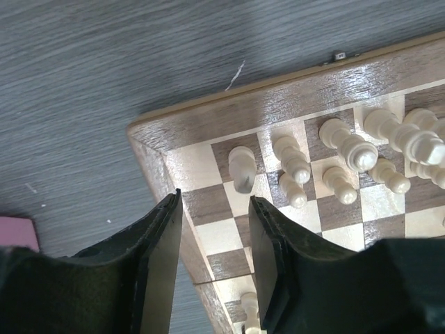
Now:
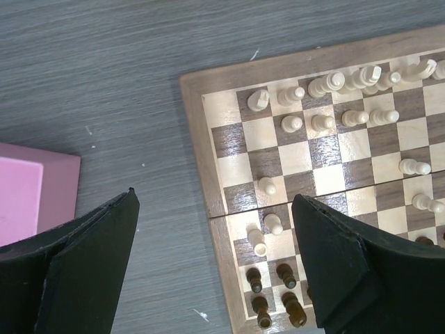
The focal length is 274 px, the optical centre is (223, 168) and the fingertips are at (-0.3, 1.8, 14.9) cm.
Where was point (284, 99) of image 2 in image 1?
[282, 150]
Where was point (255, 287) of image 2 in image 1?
out of view
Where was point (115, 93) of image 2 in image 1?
[50, 142]
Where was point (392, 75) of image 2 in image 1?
out of view
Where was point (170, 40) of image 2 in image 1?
[107, 61]
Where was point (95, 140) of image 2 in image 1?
[43, 198]
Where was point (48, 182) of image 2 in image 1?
out of view
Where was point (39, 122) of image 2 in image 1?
out of view
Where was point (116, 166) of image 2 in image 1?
[77, 224]
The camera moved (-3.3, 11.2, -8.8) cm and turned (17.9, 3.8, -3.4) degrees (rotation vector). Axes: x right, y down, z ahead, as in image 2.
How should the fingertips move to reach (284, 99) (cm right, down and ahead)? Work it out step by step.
Match in image 1: (282, 150)
Lens distortion: small
Without the rotation = (282, 150) rotated by (-17.9, -3.8, 3.4) degrees = (263, 240)
Shift in y = 240 - 99 = 141 px
Pixels from centre = 240 - 168 = 72 px
Depth = (focal length * move down - pixels from centre * move ahead) / shift = (274 * 11.2 - 72 * (-8.8)) / 141 = (3068.8 - (-633.6)) / 141 = 3702.4 / 141 = 26.3 cm
Right of the camera = (x - centre x) * depth / focal length = (284 - 223) * 26.3 / 274 = 5.9 cm
Down from the camera = (y - centre y) * depth / focal length = (99 - 168) * 26.3 / 274 = -6.6 cm
From the fingertips = (right, down, depth) - fingertips = (5.9, -6.6, 26.3) - (-0.3, 1.8, 14.9) = (6.2, -8.4, 11.4) cm
Would closing now pinch that exact spot? no
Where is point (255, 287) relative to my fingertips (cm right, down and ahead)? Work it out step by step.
Match in image 1: out of view, so can't triangulate
Depth ≈ 25.9 cm
Right of the camera = (x - centre x) * depth / focal length = (255 - 223) * 25.9 / 274 = 3.0 cm
Down from the camera = (y - centre y) * depth / focal length = (287 - 168) * 25.9 / 274 = 11.2 cm
From the fingertips = (right, down, depth) - fingertips = (3.0, 11.2, 25.9) - (-0.3, 1.8, 14.9) = (3.3, 9.4, 11.0) cm
Would closing now pinch that exact spot? no
